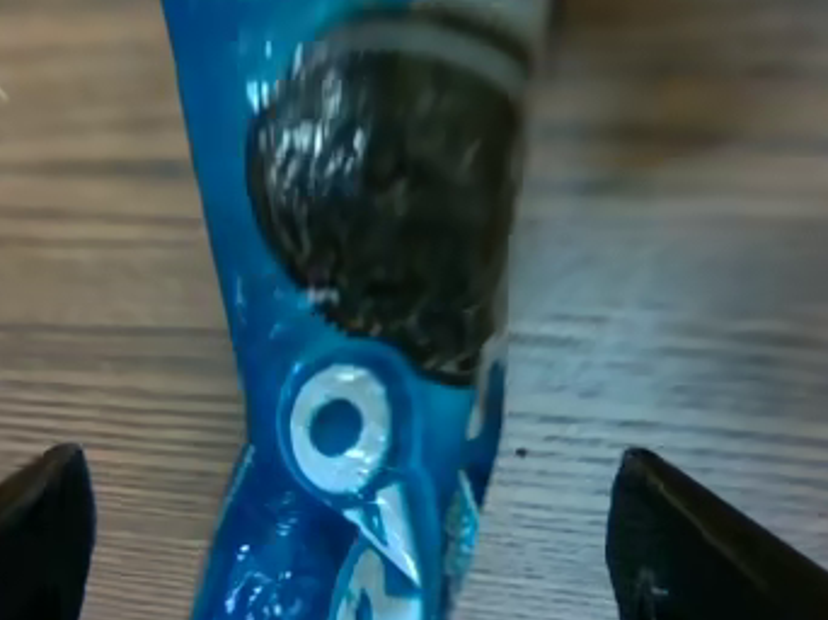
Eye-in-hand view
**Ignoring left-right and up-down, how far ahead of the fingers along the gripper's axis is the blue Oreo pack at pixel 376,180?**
0.6cm

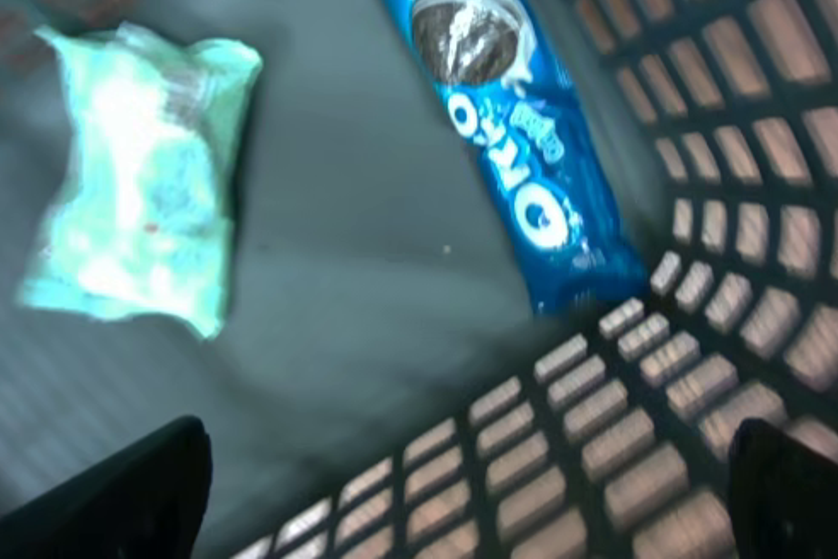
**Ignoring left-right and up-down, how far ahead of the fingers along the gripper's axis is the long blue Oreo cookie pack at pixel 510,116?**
16.3cm

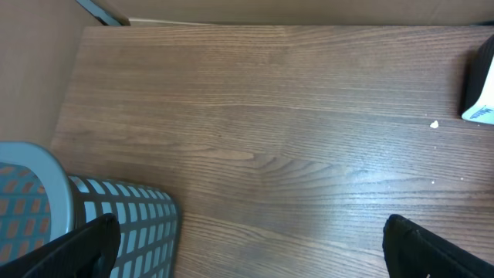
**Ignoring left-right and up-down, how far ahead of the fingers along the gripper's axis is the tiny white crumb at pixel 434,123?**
29.2cm

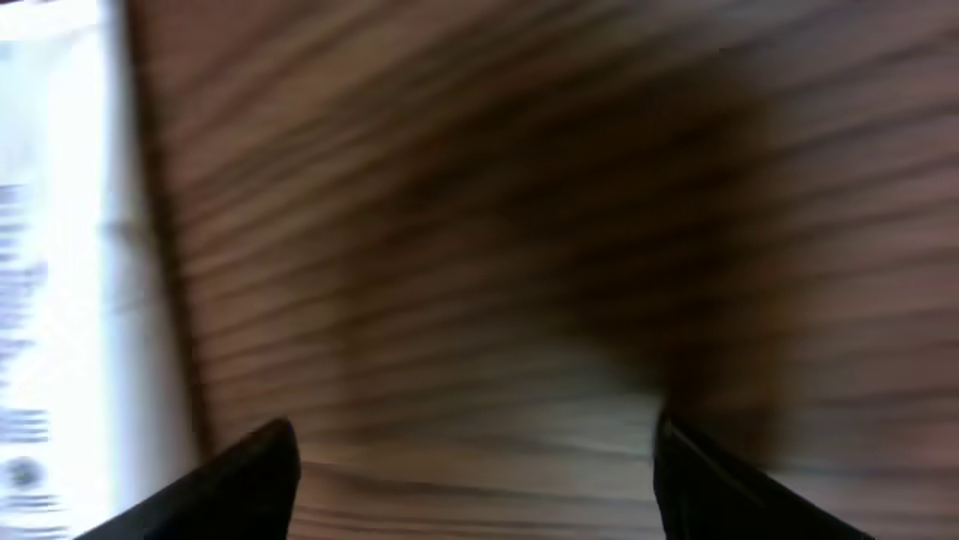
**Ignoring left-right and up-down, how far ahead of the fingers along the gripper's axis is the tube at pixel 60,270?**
3.6cm

